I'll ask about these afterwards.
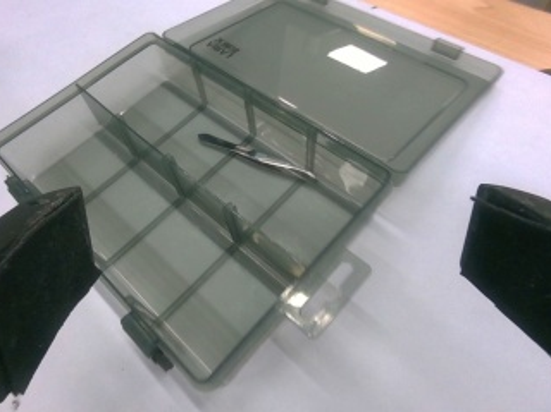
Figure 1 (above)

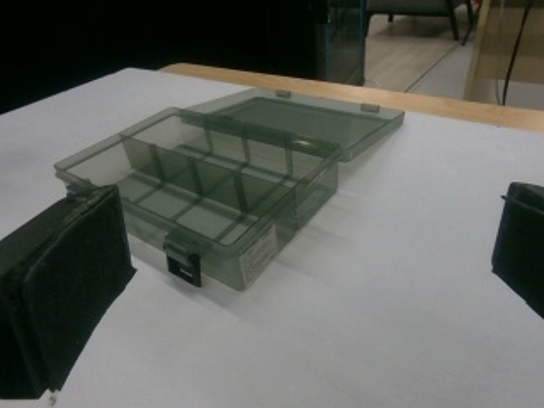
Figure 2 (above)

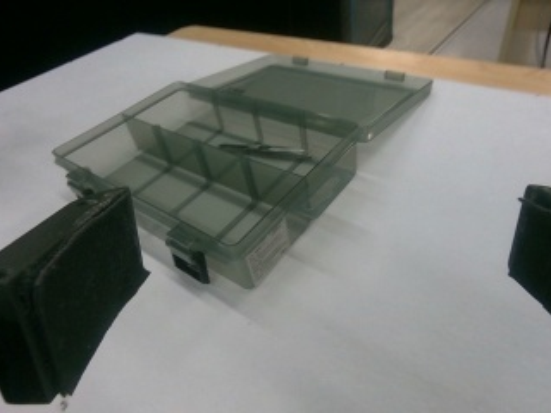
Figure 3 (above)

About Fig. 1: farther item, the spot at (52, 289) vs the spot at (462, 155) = the spot at (462, 155)
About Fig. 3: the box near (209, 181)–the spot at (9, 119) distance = 32.8 cm
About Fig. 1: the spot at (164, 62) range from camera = 26.9 cm
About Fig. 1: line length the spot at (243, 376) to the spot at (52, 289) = 13.0 cm
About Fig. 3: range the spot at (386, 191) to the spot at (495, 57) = 216.5 cm
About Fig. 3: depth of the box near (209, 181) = 30.0 cm
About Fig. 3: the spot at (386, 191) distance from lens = 26.0 cm
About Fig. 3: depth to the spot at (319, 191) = 24.0 cm
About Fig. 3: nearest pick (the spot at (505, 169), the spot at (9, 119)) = the spot at (505, 169)
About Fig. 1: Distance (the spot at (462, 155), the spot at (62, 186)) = 26.0 cm
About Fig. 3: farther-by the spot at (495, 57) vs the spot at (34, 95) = 142.3 cm
